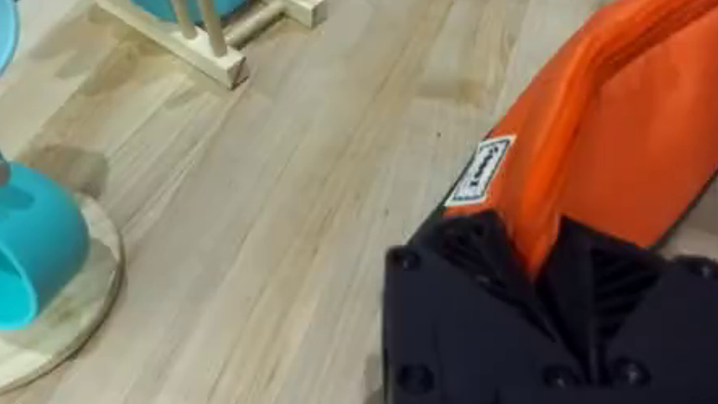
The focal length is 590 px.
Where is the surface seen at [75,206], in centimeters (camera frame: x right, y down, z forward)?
(-10.1, 0.2, 21.3)

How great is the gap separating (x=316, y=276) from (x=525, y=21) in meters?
0.212

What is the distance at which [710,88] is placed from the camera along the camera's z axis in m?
0.225

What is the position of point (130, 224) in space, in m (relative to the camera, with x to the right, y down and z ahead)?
(-0.110, 0.011, 0.287)

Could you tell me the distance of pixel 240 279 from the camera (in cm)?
26.9

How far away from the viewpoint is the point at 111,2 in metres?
0.367

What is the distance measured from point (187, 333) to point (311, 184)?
0.092 meters

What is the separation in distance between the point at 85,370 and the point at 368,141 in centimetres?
16.8

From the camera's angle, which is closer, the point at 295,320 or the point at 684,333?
the point at 684,333

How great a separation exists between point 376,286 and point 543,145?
0.106 meters

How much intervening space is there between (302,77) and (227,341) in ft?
0.520

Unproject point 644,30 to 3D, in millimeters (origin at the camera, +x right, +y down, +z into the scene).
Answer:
(105, -63, 212)

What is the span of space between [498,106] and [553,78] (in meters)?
0.120

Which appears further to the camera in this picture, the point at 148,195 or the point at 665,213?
the point at 148,195

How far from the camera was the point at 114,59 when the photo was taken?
0.352 m

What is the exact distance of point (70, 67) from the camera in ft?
1.146

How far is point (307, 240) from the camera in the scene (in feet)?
0.916

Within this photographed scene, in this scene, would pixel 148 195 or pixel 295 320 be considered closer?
pixel 295 320

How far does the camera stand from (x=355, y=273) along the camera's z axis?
0.882 ft

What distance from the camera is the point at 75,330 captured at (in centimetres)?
24.8

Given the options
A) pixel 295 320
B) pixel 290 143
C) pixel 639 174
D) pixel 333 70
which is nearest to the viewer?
pixel 639 174

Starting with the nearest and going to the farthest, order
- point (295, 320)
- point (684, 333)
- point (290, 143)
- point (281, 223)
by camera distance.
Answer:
point (684, 333), point (295, 320), point (281, 223), point (290, 143)

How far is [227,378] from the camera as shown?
0.802 feet
